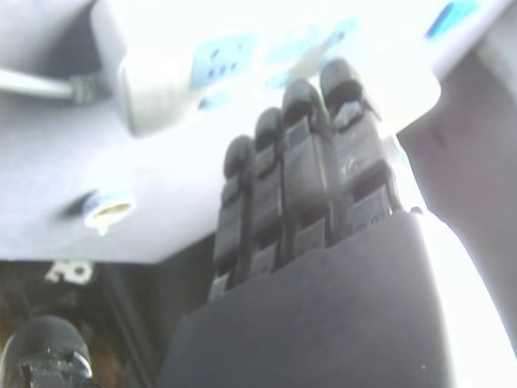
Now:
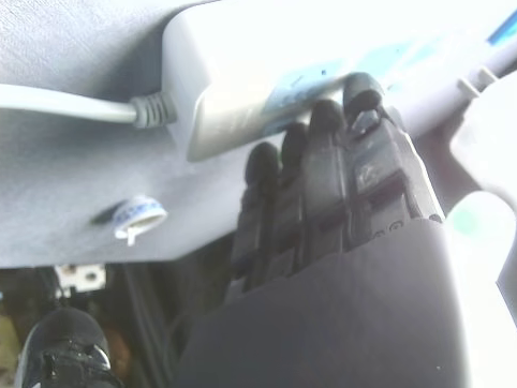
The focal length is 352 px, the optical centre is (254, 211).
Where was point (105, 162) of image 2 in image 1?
[69, 148]
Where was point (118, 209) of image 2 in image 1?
[88, 199]
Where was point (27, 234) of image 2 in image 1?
[2, 221]
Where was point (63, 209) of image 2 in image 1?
[35, 196]
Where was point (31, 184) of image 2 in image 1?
[2, 168]
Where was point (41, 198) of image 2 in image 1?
[12, 183]
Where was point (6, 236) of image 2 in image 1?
out of view
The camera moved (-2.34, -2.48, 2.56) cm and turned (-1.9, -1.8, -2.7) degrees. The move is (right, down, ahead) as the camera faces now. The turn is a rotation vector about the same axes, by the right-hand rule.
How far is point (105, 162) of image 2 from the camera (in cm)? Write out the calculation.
Same point in image 1: (69, 148)
Lens distortion: small
Corrected for the turn = (69, 148) rotated by (1.9, 1.8, 2.7) degrees = (85, 129)
Disparity in y = 129 - 162 = -33 px
Pixels from centre = 129 - 211 = -82 px
Depth = (focal length * move down - pixels from centre * move ahead) / disparity = (352 * (-2.48) - (-82) * 2.56) / (-33) = (-872.96 - (-209.92)) / (-33) = -663.04 / (-33) = 20.1 cm
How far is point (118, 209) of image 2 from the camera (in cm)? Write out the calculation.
Same point in image 1: (88, 199)
Lens distortion: small
Corrected for the turn = (88, 199) rotated by (1.9, 1.8, 2.7) degrees = (102, 180)
Disparity in y = 180 - 209 = -29 px
Pixels from centre = 180 - 211 = -31 px
Depth = (focal length * move down - pixels from centre * move ahead) / disparity = (352 * (-2.48) - (-31) * 2.56) / (-29) = (-872.96 - (-79.36)) / (-29) = -793.6 / (-29) = 27.4 cm
